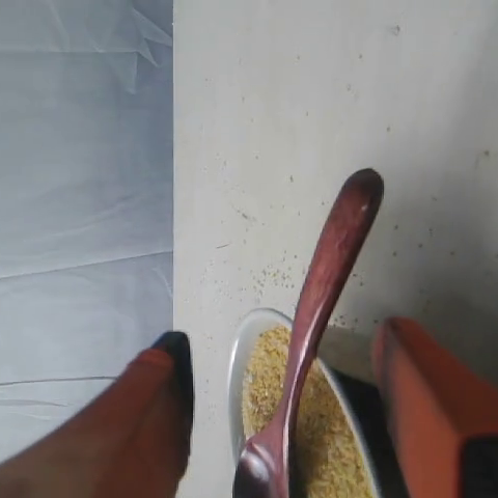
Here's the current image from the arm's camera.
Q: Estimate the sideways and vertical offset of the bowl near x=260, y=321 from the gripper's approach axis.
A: Left by 0.010 m, then down by 0.039 m.
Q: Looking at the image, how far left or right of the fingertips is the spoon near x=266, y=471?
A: Left by 0.007 m.
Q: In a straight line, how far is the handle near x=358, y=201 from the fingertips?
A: 0.047 m.
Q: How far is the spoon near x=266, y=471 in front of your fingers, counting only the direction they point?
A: 0.062 m.
